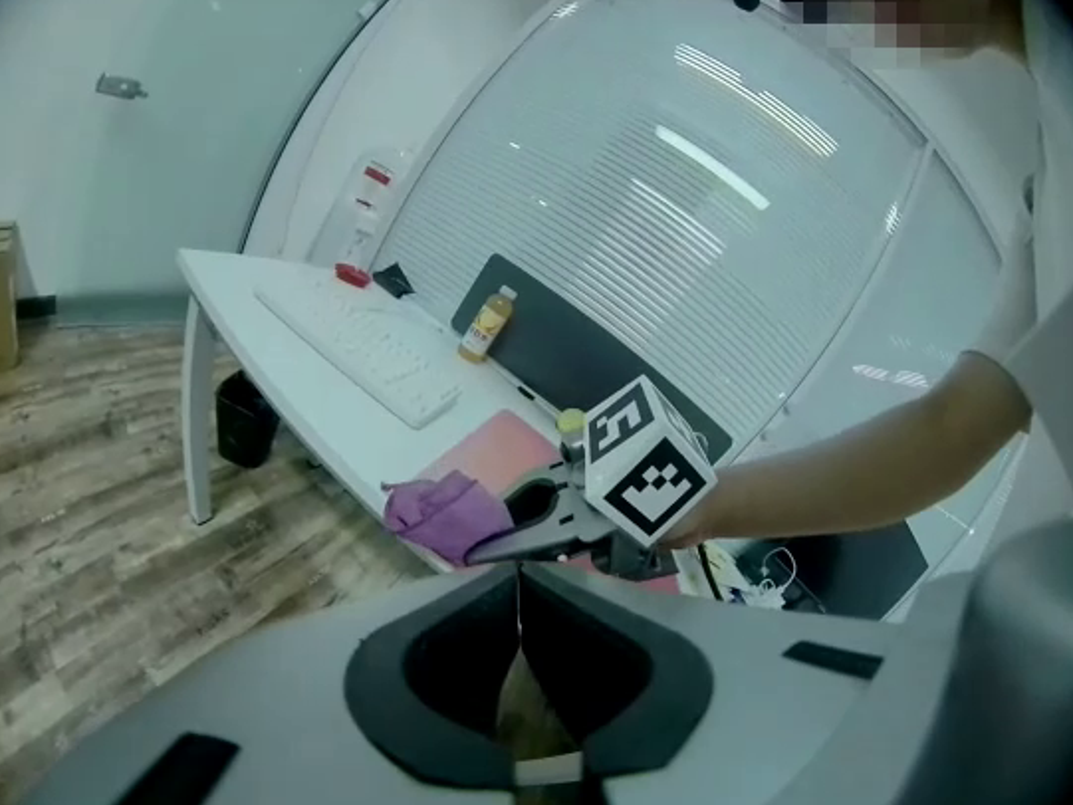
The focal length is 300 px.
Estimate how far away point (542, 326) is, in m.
0.73
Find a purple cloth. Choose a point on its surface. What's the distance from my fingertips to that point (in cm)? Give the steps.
Where the fingertips would meet: at (539, 555), depth: about 11.0 cm
Purple cloth: at (451, 512), depth: about 22.3 cm
Ahead = object depth - fingertip depth = 22.3 - 11.0 = 11.3 cm
Right of the fingertips: about -6.0 cm
Down from the fingertips: about 2.0 cm
Distance = sqrt(ahead^2 + right^2 + down^2) = sqrt(11.3^2 + (-6.0)^2 + 2.0^2) = 12.9 cm
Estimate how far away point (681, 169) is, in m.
0.58
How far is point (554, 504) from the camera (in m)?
0.23
